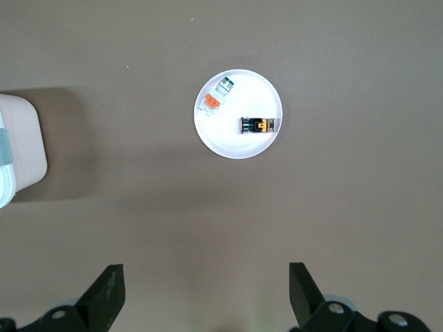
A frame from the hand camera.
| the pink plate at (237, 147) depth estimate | 61.4 cm. |
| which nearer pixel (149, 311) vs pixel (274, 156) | Pixel (274, 156). |
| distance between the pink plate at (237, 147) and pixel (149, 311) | 47.8 cm. |
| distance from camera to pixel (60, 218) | 68.2 cm. |
